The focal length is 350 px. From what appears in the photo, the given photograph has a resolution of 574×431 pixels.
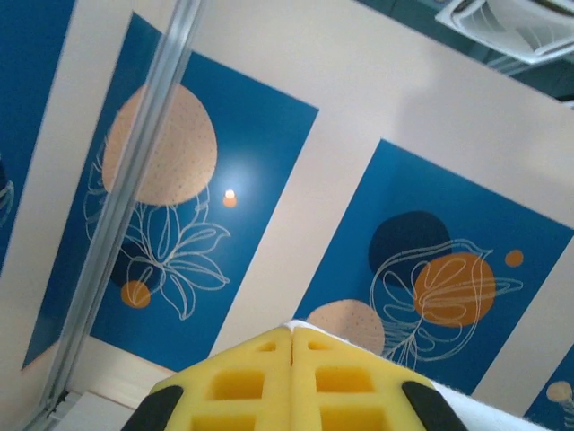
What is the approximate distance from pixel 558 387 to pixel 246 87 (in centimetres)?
86.7

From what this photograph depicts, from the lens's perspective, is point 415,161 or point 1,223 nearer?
point 1,223

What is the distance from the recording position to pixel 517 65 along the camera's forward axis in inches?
108.82

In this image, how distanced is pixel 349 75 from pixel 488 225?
382 millimetres

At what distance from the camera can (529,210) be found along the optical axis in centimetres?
65.5

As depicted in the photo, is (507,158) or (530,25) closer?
(507,158)

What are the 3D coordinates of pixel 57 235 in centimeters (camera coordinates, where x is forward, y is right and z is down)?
(53.2, -35.0, 3.1)

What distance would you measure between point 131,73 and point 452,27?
315.2 cm

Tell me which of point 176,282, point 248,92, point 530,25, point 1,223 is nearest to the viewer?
point 1,223

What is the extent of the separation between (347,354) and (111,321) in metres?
0.777

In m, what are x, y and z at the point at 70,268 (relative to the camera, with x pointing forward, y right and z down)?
(0.613, -0.381, 0.094)

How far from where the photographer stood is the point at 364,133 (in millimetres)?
637

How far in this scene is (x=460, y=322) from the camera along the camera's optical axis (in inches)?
27.65

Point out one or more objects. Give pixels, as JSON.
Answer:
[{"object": "white cloth", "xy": [488, 409]}]

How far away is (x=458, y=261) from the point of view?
678mm

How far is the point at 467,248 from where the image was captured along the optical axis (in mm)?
672

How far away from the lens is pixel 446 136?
634 millimetres

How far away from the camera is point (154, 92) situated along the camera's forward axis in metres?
0.606
